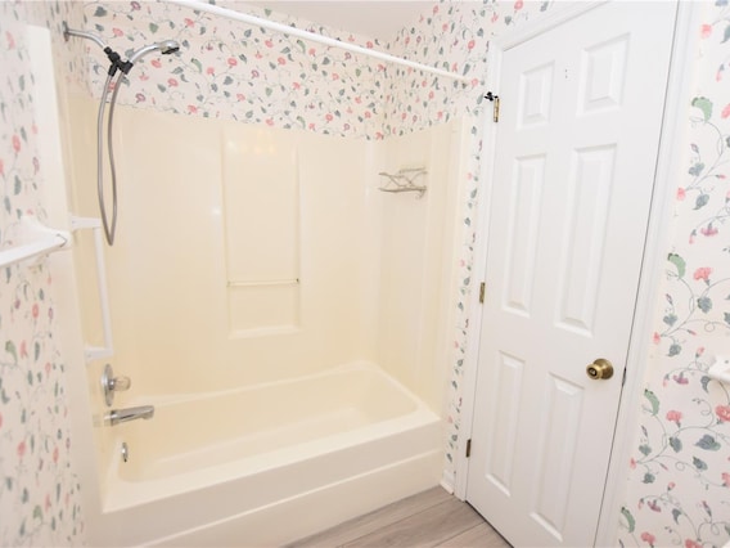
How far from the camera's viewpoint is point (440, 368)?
189cm

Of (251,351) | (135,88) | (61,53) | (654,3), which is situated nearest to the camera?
(654,3)

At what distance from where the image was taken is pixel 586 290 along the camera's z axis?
123 centimetres

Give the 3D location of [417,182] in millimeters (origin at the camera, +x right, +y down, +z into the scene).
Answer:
(310, -539, 2094)

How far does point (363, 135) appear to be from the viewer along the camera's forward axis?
240cm

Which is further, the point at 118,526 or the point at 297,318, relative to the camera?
the point at 297,318

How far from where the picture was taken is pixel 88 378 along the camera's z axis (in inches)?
49.5

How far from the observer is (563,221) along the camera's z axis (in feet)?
4.25

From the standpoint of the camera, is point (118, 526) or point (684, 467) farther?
point (118, 526)

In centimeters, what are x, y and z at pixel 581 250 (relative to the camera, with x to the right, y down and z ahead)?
(77, -8, 124)

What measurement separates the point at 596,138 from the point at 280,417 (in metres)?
2.22

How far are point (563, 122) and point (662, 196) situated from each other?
438 mm

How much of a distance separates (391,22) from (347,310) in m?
1.81

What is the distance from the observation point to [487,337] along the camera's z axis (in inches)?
64.9

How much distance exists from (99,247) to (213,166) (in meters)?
0.92

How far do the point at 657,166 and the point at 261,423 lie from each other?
2323 millimetres

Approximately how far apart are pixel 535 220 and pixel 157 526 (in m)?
1.86

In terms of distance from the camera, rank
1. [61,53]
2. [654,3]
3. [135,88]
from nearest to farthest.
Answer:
[654,3], [61,53], [135,88]

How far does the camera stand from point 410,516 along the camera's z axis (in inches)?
69.1

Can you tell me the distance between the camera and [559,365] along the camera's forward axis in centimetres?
134

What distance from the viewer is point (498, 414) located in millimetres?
1620

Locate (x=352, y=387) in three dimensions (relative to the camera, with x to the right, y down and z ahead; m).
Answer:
(-0.08, 0.79, 2.51)
